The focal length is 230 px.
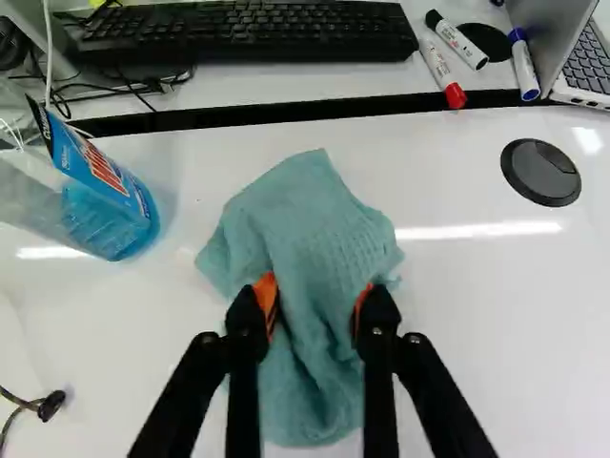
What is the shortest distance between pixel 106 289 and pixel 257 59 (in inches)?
12.62

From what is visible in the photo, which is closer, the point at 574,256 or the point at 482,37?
the point at 574,256

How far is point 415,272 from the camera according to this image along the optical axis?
0.214m

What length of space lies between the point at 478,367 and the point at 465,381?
16mm

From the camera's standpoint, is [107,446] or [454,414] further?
[107,446]

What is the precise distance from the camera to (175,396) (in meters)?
0.093

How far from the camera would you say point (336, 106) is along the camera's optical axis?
28.4cm

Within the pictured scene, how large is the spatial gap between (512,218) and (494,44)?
27.2 centimetres

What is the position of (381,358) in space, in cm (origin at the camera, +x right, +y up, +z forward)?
(3.3, -5.8, 11.0)

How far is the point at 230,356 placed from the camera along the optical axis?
0.375 feet

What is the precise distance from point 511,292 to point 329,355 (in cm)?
18.6

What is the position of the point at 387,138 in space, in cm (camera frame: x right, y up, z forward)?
(8.8, 11.6, 26.7)

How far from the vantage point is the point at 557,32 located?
9.21 inches

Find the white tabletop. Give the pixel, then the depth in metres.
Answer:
[515, 325], 0.197 metres

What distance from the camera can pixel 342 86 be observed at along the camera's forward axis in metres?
0.290

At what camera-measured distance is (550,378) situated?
0.182 meters

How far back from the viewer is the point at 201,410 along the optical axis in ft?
0.346

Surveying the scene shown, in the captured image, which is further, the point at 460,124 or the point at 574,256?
the point at 460,124
